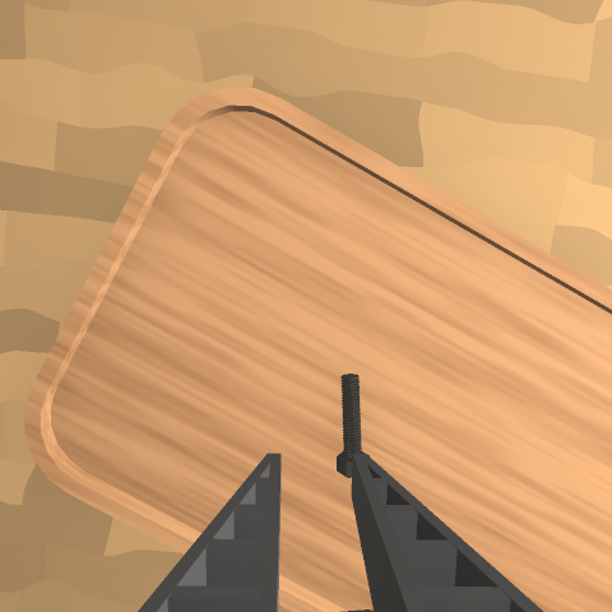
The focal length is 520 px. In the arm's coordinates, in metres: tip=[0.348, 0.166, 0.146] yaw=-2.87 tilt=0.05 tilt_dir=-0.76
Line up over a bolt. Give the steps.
Bolt: pixel (349, 423)
Where the gripper would land: (312, 407)
Gap right in the picture ≈ 0.016 m
Gap up in the picture ≈ -0.003 m
Picture right, in the arm's axes = (cos(yaw), sin(yaw)) = (cos(-2.87), sin(-2.87)) = (-0.963, -0.268)
Picture up, in the arm's axes = (-sin(yaw), cos(yaw)) = (0.268, -0.963)
Move = gap right · picture right + gap up · picture up = 0.016 · (-0.963, -0.268) + (-0.003) · (0.268, -0.963) = (-0.016, -0.001) m
New position = tip + move = (0.348, 0.166) + (-0.016, -0.001) = (0.332, 0.165) m
Length of the move = √((-0.016)² + (-0.001)²) = 0.016 m
Lined up before the move (within 0.02 m)? 0.016 < 0.02, so yes
